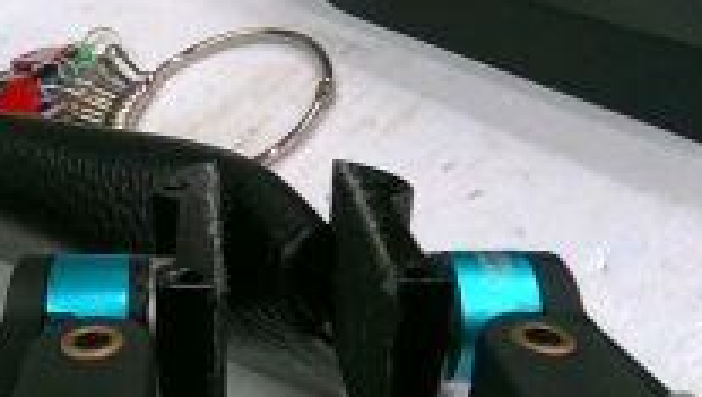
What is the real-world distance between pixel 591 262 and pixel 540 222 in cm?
1.9

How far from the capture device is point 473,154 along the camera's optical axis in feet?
0.78

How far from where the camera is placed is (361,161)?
24.6cm

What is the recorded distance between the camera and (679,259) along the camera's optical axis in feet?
0.65

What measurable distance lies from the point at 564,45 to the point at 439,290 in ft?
0.55

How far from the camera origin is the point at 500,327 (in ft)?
0.26

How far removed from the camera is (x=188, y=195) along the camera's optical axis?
0.336 ft

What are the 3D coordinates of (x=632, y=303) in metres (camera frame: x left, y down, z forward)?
(-0.066, 0.026, 0.190)

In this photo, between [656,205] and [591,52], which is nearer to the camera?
[656,205]

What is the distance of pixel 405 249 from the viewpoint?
93mm

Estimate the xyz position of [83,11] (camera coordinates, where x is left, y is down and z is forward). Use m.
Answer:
(0.137, -0.096, 0.369)

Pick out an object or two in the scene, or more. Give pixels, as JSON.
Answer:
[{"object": "key ring", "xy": [235, 79]}]

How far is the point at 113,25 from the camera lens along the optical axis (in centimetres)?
35.3

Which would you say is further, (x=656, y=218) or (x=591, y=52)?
(x=591, y=52)

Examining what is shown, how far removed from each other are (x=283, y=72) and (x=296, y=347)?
0.18 meters

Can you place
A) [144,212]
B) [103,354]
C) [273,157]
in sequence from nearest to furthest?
[103,354]
[144,212]
[273,157]

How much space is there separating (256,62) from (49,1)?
0.529ft

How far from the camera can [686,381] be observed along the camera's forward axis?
173 millimetres
